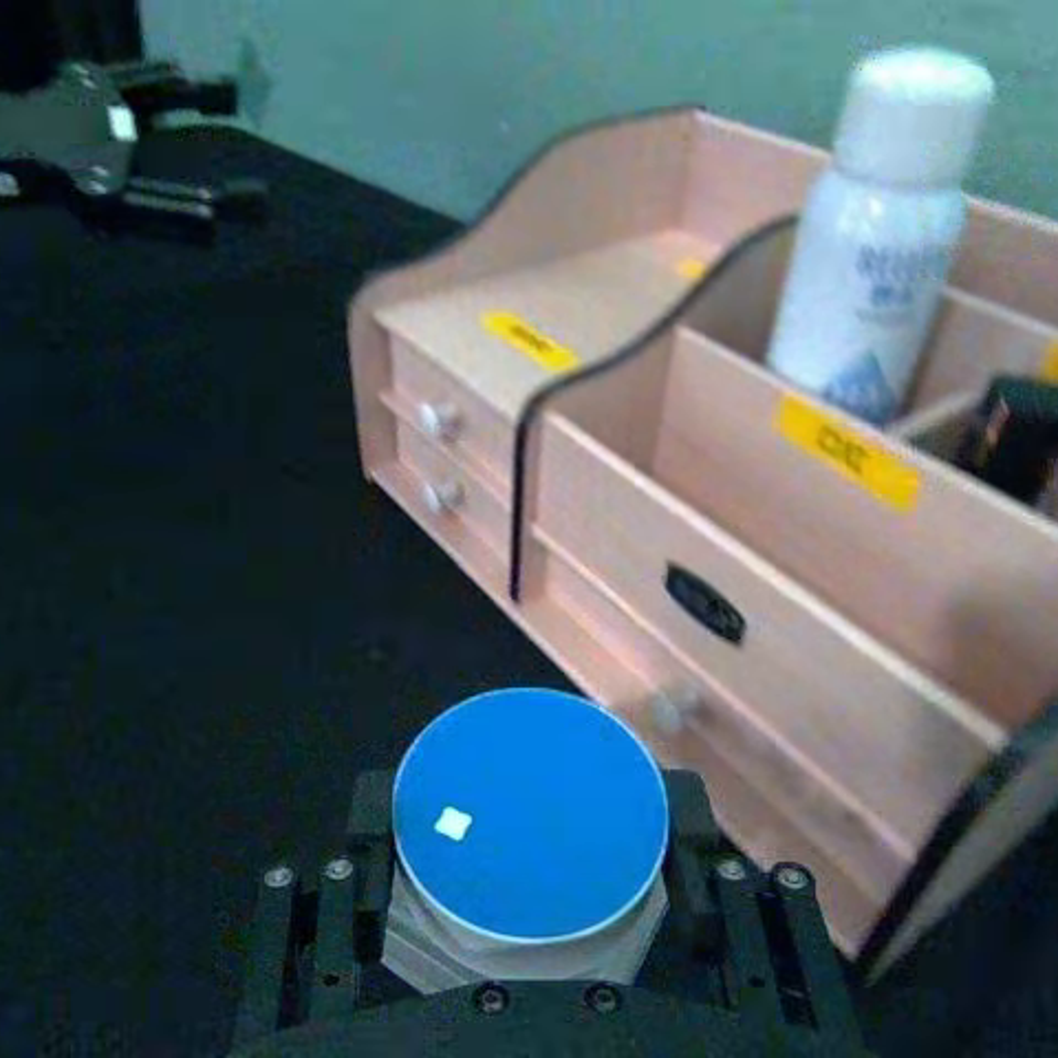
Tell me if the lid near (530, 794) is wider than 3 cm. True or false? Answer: True
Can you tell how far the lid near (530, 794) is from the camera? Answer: 148 mm
